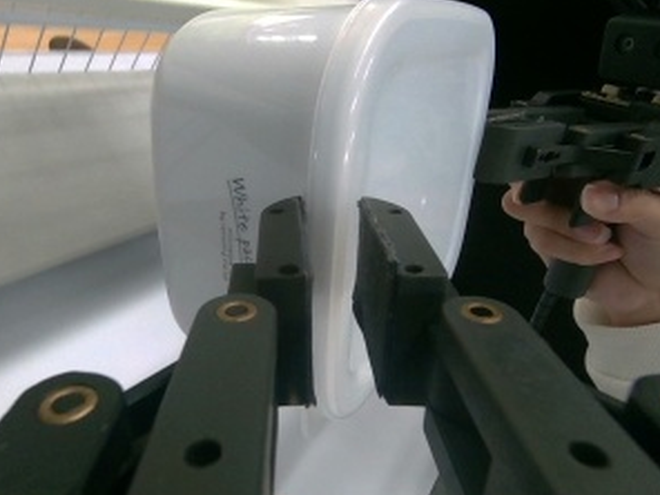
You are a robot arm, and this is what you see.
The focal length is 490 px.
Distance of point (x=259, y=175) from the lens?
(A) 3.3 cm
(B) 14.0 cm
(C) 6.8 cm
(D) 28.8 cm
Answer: (B) 14.0 cm
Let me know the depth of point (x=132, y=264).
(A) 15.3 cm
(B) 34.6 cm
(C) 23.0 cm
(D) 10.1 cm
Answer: (B) 34.6 cm
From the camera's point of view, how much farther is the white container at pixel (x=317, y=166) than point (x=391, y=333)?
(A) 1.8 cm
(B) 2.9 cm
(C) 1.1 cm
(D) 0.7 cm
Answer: (B) 2.9 cm
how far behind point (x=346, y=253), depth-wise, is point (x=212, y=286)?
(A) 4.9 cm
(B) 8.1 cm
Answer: (A) 4.9 cm
